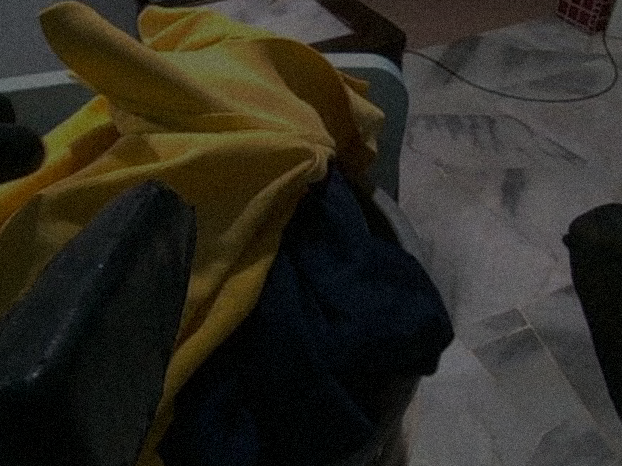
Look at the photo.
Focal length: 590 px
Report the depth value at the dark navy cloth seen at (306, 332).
25.4 cm

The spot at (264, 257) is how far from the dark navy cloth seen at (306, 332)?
3.9 cm

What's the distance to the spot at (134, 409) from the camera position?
7.8 cm

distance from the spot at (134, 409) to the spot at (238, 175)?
18.4 cm

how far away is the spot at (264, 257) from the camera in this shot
26.5 cm

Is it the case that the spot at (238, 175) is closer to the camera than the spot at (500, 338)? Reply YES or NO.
YES

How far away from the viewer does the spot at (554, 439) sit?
87.4 cm

